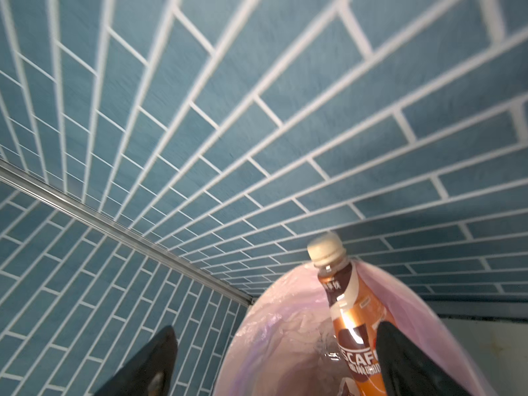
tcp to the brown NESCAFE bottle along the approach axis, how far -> roughly 6.6 cm
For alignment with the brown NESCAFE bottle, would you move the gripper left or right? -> right
